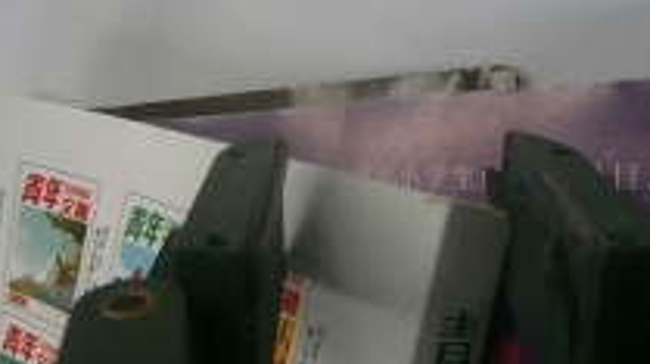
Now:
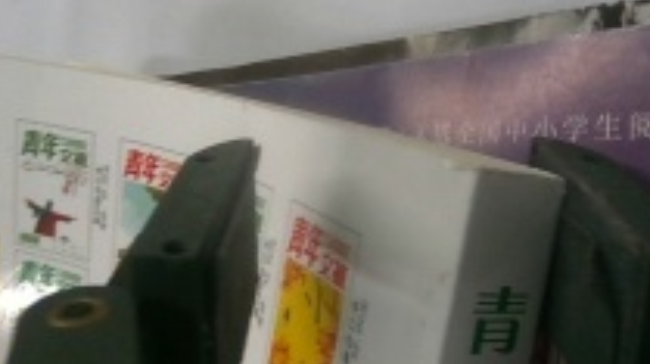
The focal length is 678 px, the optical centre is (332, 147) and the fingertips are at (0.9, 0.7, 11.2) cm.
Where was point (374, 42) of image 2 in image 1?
[260, 90]
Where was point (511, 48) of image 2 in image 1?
[383, 103]
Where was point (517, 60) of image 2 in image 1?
[388, 114]
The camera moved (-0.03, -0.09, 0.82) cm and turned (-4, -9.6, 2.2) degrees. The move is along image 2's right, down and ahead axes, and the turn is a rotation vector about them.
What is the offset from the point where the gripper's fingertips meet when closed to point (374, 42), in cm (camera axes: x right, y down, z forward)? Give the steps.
Match in image 1: (260, 90)
Lens distortion: small
Corrected for the turn = (260, 90) rotated by (4, 9.6, -2.2) degrees = (371, 43)
Parallax in x = 371 − 374 = -3 px, too small to triangulate
Estimated depth ≈ 17.2 cm
Right of the camera = (x − centre x) × depth ÷ focal length = (374 − 332) × 17.2 ÷ 678 = 1.1 cm
Down from the camera = (y − centre y) × depth ÷ focal length = (42 − 147) × 17.2 ÷ 678 = -2.7 cm
From the fingertips = (right, down, depth) − fingertips = (1.1, -2.7, 17.2) − (0.9, 0.7, 11.2) = (0.2, -3.4, 6.0) cm
Between the fingers? no
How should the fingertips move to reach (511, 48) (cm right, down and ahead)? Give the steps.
Match in image 1: (383, 103)
Lens distortion: small
Corrected for the turn = (383, 103) rotated by (4, 9.6, -2.2) degrees = (498, 49)
Parallax in x = 498 − 511 = -13 px
Pixels from centre = 498 − 332 = 166 px
Depth = (focal length × move right − pixels from centre × move ahead) ÷ parallax = (678 × (-0.03) − 166 × 0.82) ÷ (-13) = (-20.34 − 136.12) ÷ (-13) = -156.46 ÷ (-13) = 12.0 cm
Right of the camera = (x − centre x) × depth ÷ focal length = (511 − 332) × 12.0 ÷ 678 = 3.2 cm
Down from the camera = (y − centre y) × depth ÷ focal length = (48 − 147) × 12.0 ÷ 678 = -1.8 cm
From the fingertips = (right, down, depth) − fingertips = (3.2, -1.8, 12.0) − (0.9, 0.7, 11.2) = (2.3, -2.5, 0.8) cm
Between the fingers? no
